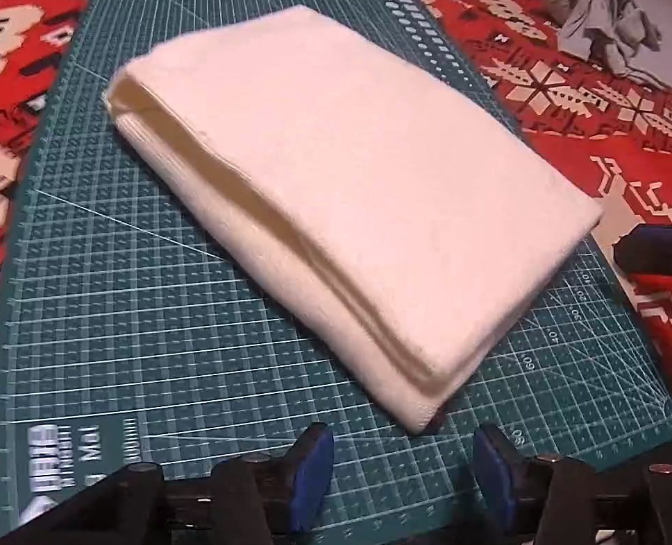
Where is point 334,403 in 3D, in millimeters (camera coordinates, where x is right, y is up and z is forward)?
(-1, -47, 182)

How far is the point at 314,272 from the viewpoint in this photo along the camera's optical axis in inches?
7.18

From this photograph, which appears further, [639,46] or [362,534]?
[639,46]

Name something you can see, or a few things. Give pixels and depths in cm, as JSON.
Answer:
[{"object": "cream cloth", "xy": [352, 206], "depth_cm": 18.6}, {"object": "green cutting mat", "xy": [128, 317], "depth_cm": 18.6}, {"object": "crumpled grey garment", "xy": [602, 12], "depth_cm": 44.6}]

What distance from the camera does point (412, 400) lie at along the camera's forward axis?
171mm

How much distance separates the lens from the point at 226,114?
0.650 feet

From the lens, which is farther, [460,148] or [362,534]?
[460,148]

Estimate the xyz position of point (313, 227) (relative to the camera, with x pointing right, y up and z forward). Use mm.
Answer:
(-8, 15, 176)

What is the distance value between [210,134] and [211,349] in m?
0.081

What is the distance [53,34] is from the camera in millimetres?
306

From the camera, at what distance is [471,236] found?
0.191 metres

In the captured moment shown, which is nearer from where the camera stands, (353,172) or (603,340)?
(353,172)

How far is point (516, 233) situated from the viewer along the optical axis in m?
0.198

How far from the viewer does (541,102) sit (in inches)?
14.51

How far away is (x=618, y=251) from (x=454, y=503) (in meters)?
0.180

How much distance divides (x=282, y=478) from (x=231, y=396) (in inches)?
3.33

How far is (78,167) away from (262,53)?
105mm

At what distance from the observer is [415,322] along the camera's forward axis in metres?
0.167
